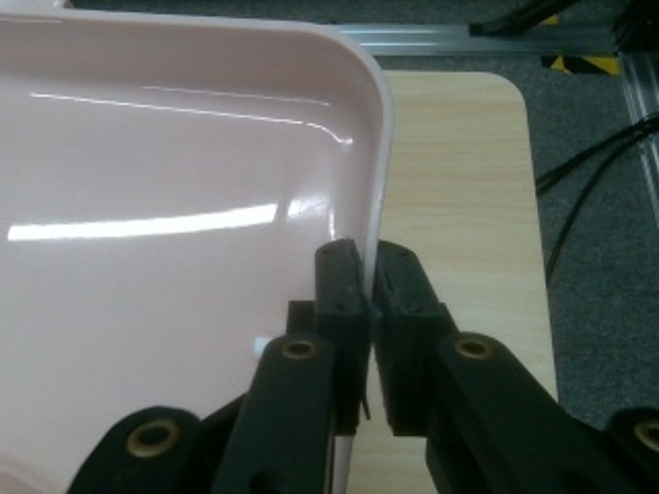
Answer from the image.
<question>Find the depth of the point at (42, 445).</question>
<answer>0.161 meters</answer>
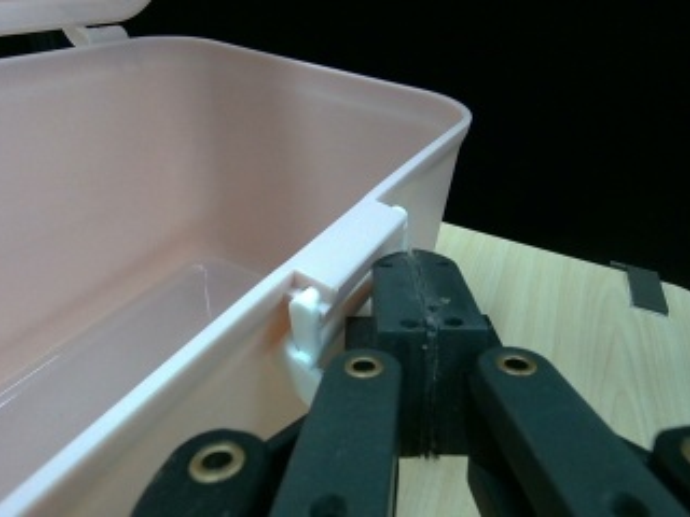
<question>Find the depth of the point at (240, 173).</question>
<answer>0.258 meters</answer>
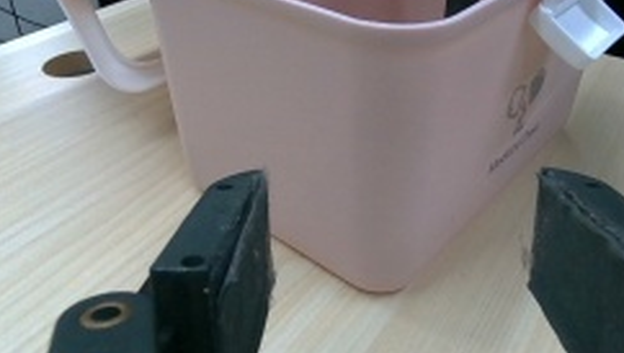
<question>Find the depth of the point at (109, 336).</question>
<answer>0.066 meters</answer>
